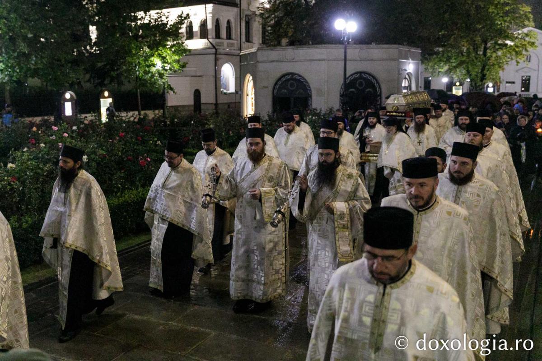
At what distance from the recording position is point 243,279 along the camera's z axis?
6922 millimetres

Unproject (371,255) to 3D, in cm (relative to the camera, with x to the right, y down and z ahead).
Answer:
(50, 38, 296)

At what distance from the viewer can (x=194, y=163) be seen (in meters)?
9.36

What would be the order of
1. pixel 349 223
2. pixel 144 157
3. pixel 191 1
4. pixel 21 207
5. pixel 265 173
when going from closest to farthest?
pixel 349 223 < pixel 265 173 < pixel 21 207 < pixel 144 157 < pixel 191 1

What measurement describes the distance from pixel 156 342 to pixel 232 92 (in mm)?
47592

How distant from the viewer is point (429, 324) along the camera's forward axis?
292 centimetres

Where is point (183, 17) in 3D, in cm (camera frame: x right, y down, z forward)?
(-376, -702, 2548)

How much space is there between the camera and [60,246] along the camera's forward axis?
20.6 feet

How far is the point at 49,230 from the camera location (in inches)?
247

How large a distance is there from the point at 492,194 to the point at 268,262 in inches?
104

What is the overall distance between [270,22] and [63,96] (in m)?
19.6

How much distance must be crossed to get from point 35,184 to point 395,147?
20.9 ft

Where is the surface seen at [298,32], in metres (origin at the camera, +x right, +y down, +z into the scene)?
(1.64, -8.91, 35.59)

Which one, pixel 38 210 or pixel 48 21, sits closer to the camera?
pixel 38 210

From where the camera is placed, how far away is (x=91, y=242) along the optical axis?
6312 millimetres

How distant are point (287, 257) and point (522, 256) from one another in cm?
403

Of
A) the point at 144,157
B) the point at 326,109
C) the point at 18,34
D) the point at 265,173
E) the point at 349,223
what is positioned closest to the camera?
the point at 349,223

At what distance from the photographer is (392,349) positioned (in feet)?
9.83

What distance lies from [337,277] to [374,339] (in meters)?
0.36

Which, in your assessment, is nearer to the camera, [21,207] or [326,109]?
[21,207]

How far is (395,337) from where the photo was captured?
2988 millimetres

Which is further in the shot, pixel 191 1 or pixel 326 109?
pixel 191 1

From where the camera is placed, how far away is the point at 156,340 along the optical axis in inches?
237
